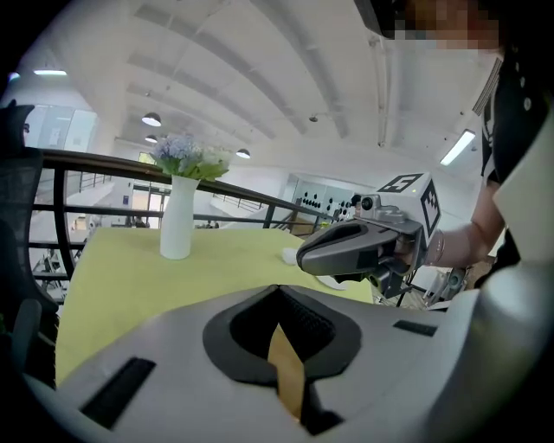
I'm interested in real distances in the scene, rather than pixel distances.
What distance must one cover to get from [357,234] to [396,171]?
168.43 inches

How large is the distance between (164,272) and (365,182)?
421.7cm

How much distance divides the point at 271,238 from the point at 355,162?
3.926m

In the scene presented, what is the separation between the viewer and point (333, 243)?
0.416 ft

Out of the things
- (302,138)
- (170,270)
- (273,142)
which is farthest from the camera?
(273,142)

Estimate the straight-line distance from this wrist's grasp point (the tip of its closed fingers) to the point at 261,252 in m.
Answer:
0.482

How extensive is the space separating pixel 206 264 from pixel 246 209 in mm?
5413

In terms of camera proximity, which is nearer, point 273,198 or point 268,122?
point 273,198

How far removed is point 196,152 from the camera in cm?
25.6

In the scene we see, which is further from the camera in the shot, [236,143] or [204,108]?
[236,143]

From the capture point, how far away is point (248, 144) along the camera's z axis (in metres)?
5.477

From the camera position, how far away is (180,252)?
0.325m

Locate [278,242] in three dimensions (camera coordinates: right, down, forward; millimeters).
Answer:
(3, 132, 784)

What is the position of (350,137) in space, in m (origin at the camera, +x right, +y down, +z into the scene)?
(2.272, -2.644, 3.390)

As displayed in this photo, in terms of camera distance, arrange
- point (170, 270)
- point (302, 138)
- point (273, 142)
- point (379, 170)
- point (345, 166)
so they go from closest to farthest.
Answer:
point (170, 270) → point (379, 170) → point (345, 166) → point (302, 138) → point (273, 142)

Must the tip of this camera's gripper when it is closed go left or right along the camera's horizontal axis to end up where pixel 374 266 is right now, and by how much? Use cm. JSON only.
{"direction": "right", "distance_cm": 8.8}

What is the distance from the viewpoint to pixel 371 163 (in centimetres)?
310.5

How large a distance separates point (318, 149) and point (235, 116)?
3114mm

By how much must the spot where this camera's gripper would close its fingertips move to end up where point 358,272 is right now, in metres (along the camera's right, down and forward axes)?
(0.071, -0.003, 0.002)

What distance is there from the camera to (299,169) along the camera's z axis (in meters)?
4.332

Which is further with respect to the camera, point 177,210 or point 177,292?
point 177,210

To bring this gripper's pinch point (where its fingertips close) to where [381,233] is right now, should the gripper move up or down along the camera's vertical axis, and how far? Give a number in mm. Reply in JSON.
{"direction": "up", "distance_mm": 40}

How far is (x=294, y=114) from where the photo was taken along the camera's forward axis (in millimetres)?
3319

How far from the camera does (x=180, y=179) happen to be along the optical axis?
0.280m

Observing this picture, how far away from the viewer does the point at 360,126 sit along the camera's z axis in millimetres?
2760

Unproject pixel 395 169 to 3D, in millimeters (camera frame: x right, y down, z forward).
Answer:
(3209, -1423, 2725)

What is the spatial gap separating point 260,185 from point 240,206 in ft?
4.351
